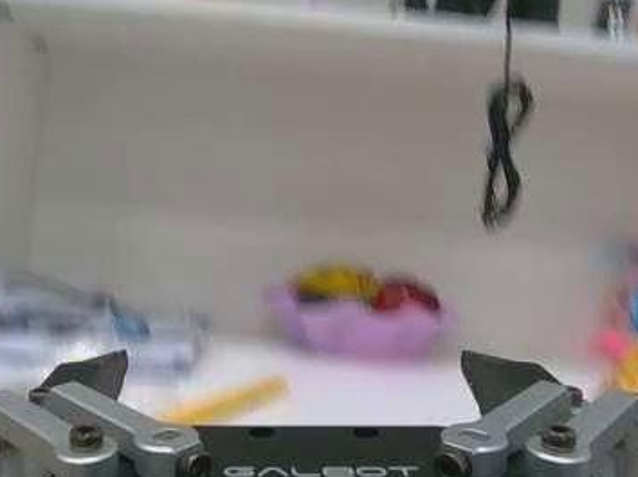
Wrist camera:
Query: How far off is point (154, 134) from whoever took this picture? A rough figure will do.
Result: 88 centimetres
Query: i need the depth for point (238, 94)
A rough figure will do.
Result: 89 centimetres
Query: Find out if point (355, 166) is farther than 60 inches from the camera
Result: no
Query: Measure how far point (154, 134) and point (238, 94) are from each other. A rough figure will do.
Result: 12 centimetres
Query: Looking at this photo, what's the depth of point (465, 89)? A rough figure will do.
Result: 93 centimetres
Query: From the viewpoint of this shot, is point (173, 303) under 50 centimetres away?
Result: no
